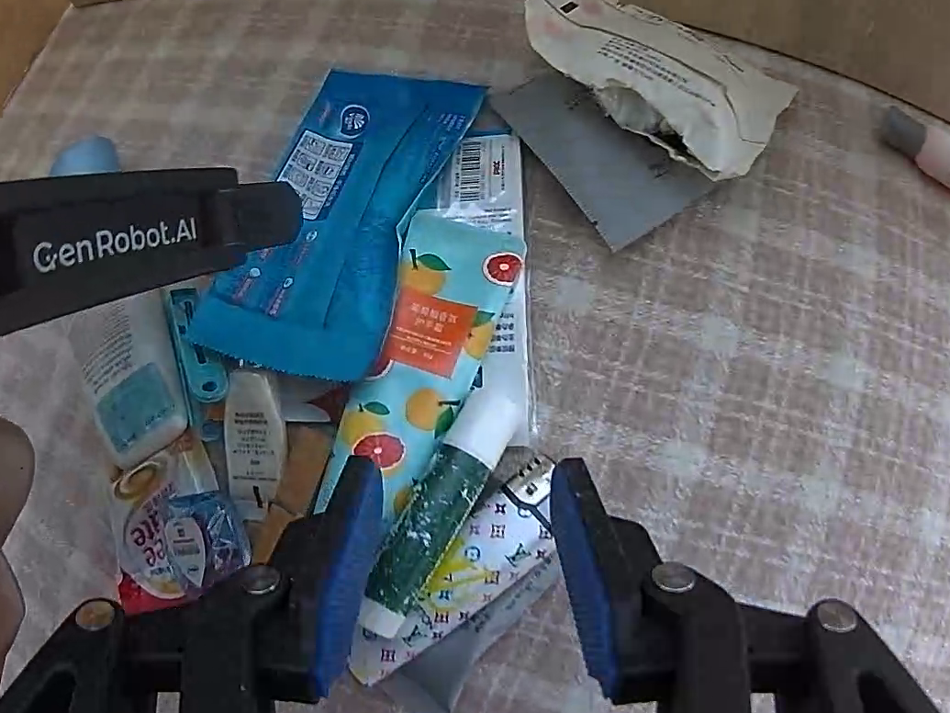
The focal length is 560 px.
A scan reads the image's pixels row by row starting from the top. Which does it reach first, the white cap at 490,415 or the torn white wrapper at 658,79?
A: the white cap
B: the torn white wrapper
Answer:
B
A horizontal scan of the image sees the white cap at 490,415 before the torn white wrapper. At which edge, left or right, does the scan finish?
A: left
B: right
Answer:
B
To pan the camera from the torn white wrapper toward the white cap at 490,415, which way should it not turn, left or right?
A: right
B: left
Answer:
A
If I'm facing the camera, should I look to my right or left of the grey card at 628,186 to find the fruit-print pouch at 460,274?
A: left
B: right
Answer:
B
Suppose someone mistakenly exchanged the positions of the grey card at 628,186 and the fruit-print pouch. Would the fruit-print pouch end up on the right or left of the grey card at 628,186 from this camera's view?
A: right
B: left
Answer:
A
